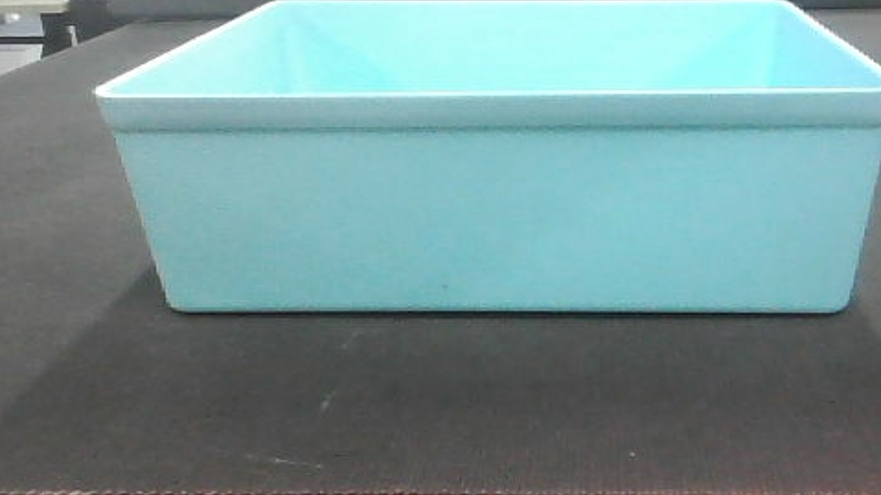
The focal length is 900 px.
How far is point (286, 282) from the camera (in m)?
0.389
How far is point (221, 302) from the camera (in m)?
0.395
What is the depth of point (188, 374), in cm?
36.0
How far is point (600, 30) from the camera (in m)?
0.569
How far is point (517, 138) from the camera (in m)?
0.361
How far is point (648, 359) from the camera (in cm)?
36.5
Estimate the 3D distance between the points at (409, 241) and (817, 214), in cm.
16.9
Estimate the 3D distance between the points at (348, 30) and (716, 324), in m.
0.325
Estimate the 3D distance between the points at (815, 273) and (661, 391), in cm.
9.0
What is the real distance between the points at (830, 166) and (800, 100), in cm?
3.1
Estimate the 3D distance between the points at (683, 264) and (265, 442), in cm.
17.9
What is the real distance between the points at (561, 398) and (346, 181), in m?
0.125
